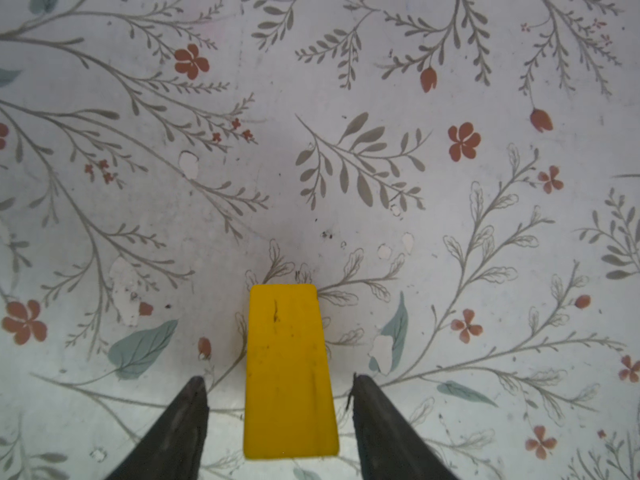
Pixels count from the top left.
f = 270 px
Between the yellow block located at column 289, row 374 and the spot at column 522, row 241, which is further from where the shot was taken?
the spot at column 522, row 241
Between the spot at column 355, row 384 and the yellow block located at column 289, row 374, how far is it? In centimeters, please.
2cm
What's the camera depth reading for the spot at column 334, row 334? In centimeters, please.
12cm
